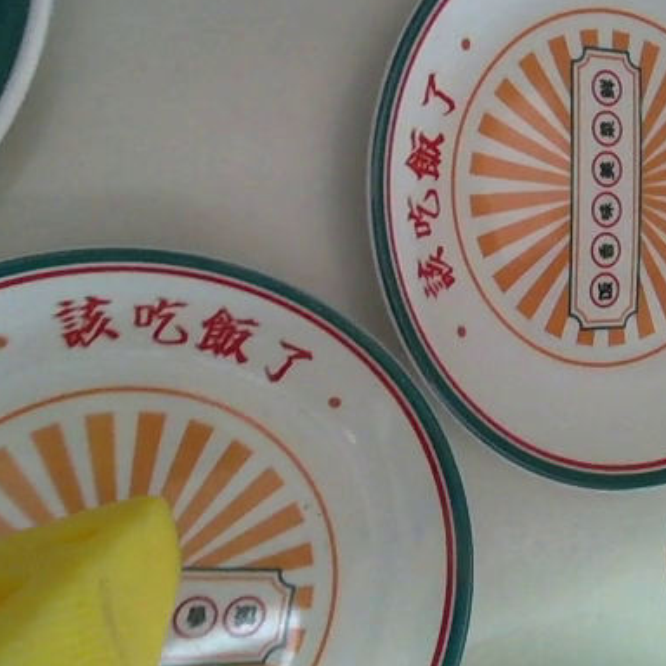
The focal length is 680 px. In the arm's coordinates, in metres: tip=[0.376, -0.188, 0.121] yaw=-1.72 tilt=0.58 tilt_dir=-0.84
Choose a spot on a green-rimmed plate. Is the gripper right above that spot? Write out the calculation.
Green-rimmed plate: pixel (616, 189)
Where the gripper would land: (289, 406)
Gap right in the picture ≈ 0.108 m
Gap up in the picture ≈ 0.060 m
Picture right, in the arm's axes = (cos(yaw), sin(yaw)) = (cos(-1.72), sin(-1.72)) = (-0.149, -0.989)
Picture up, in the arm's axes = (-sin(yaw), cos(yaw)) = (0.989, -0.149)
Move = gap right × picture right + gap up × picture up = 0.108 × (-0.149, -0.989) + 0.060 × (0.989, -0.149) = (0.043, -0.116) m
Target = tip + move = (0.376, -0.188) + (0.043, -0.116) = (0.419, -0.304) m
Length of the move = √(0.043² + (-0.116)²) = 0.124 m
Lined up (within 0.02 m)? 0.124 ≥ 0.02, so no
